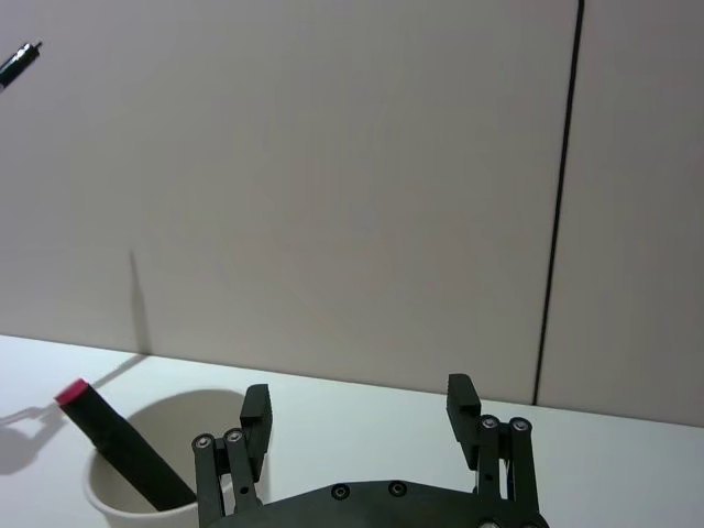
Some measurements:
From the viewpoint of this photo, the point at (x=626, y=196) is 12.0 inches away.
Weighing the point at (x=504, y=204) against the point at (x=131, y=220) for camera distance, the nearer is the point at (x=504, y=204).
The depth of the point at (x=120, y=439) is 8.4 inches.
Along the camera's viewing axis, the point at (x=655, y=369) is 13.5 inches out.
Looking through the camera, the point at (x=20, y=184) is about 19.4 inches away.
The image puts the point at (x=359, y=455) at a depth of 13.9 inches.
